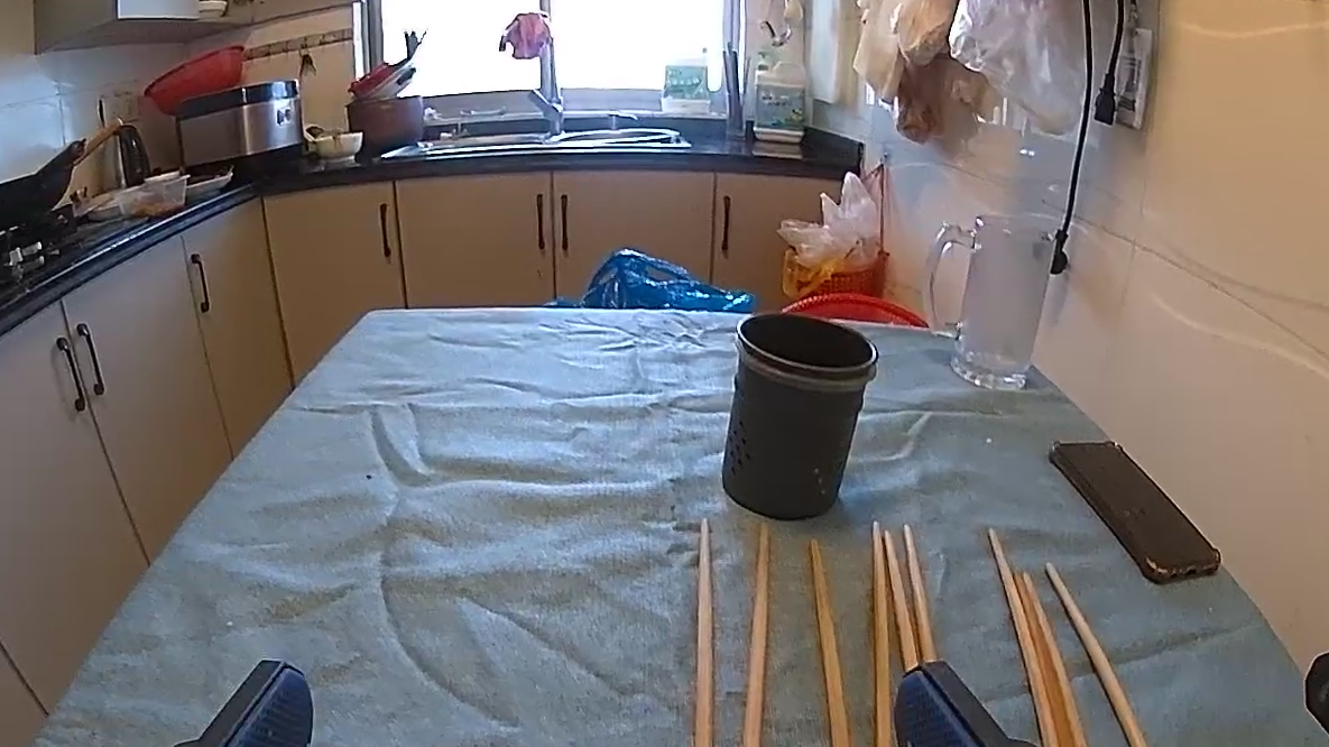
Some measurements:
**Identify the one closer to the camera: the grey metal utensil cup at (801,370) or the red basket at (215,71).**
grey metal utensil cup

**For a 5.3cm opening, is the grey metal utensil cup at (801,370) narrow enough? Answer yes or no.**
No.

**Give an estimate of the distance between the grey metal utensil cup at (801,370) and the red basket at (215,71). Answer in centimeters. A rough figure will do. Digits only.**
198

